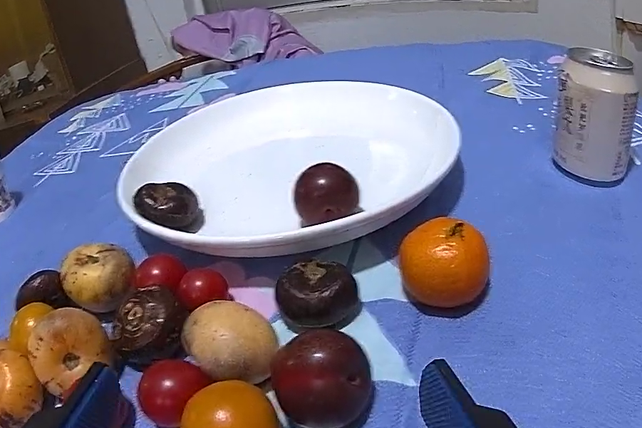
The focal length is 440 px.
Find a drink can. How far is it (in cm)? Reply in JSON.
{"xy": [595, 122], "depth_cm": 22.7}
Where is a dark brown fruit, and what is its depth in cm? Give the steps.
Location: (318, 295)
Edge pixels: (276, 297), (357, 289)
Apparent span = √((357 − 276)² + (297 − 289)²) = 81 px
Actual span ≈ 3.9 cm
Distance from the camera = focal length × actual span / apparent span = 440 × 3.9 / 81 = 21.2 cm
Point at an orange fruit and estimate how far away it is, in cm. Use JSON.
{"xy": [444, 256], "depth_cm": 18.8}
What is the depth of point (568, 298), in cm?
18.7
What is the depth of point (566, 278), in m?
0.20
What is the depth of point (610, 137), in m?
0.23
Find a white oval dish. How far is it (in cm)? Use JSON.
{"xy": [242, 150], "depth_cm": 38.1}
